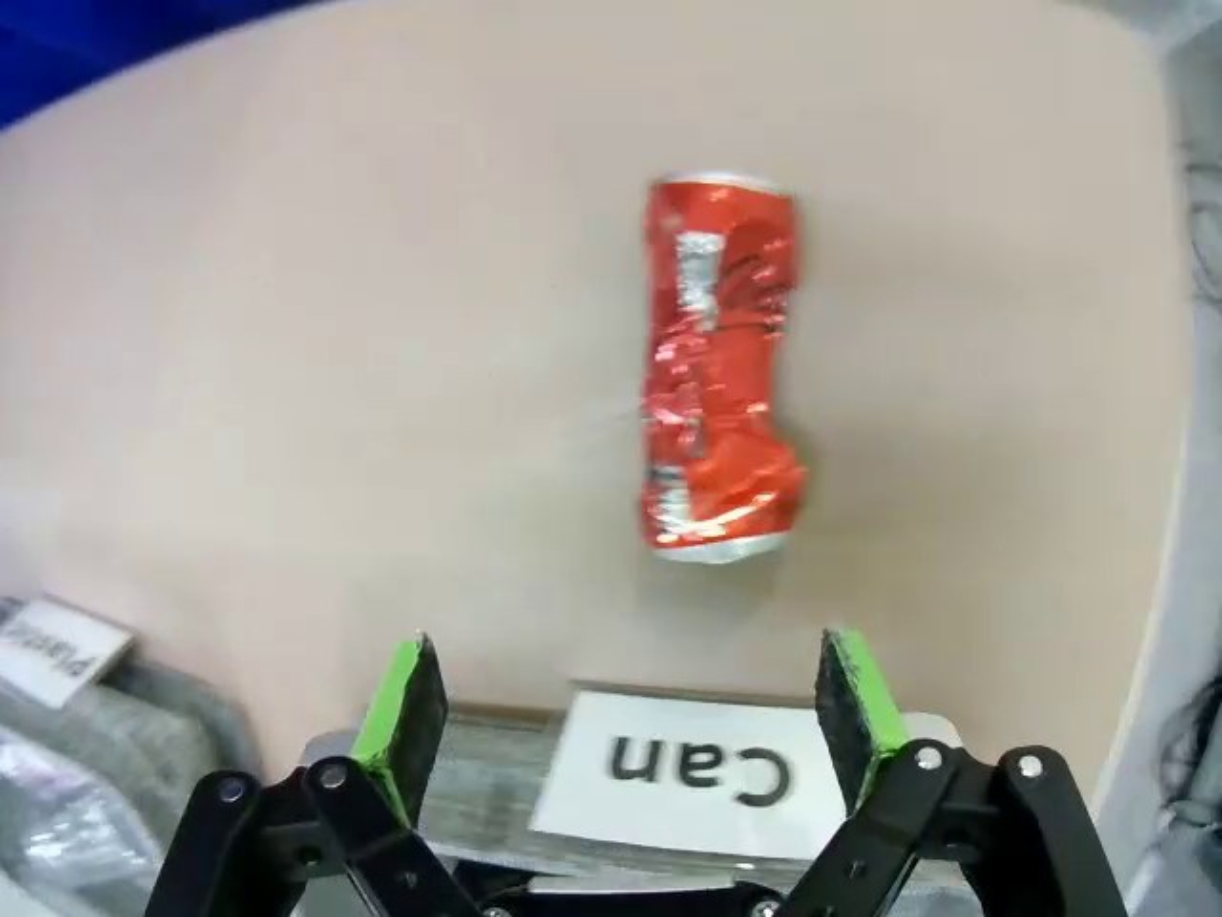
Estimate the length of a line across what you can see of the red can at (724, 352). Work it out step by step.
Physical size ≈ 12.6 cm
Edge pixels: (722, 562), (727, 175)
Size in the image = √((727 - 722)² + (562 - 175)²) = 387 px
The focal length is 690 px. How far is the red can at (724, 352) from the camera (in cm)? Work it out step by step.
Distance from the camera = focal length × physical size / size in the image = 690 × 12.6 / 387 = 22.5 cm
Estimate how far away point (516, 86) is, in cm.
25.4
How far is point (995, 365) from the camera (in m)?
0.235
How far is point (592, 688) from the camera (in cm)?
28.7
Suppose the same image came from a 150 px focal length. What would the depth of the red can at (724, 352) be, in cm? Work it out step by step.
Distance from the camera = focal length × physical size / size in the image = 150 × 12.6 / 387 = 4.9 cm
